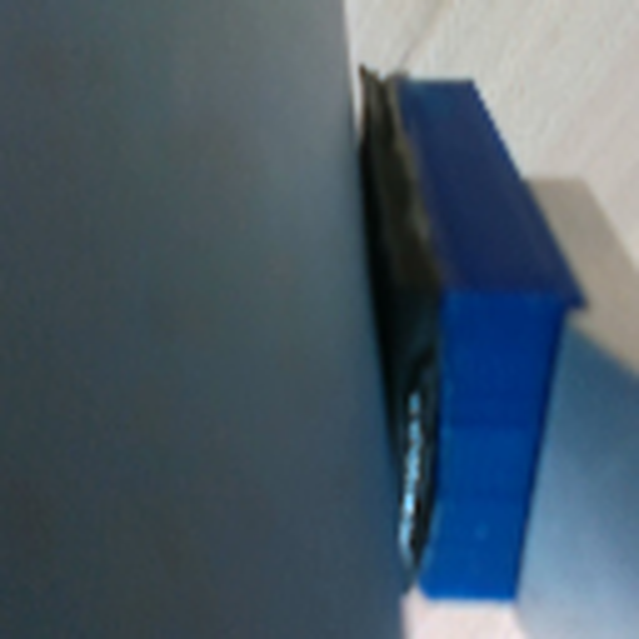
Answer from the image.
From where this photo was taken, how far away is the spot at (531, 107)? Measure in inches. I'd say 7.4 in.
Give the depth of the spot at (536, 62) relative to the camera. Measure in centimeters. About 18.1 cm from the camera.
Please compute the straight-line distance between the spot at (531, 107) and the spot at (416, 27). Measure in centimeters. Somewhere around 4.0 cm.
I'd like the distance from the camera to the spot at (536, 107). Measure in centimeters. Its depth is about 18.7 cm.
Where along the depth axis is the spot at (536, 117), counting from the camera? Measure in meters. I'd estimate 0.188 m.
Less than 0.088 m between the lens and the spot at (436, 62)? no
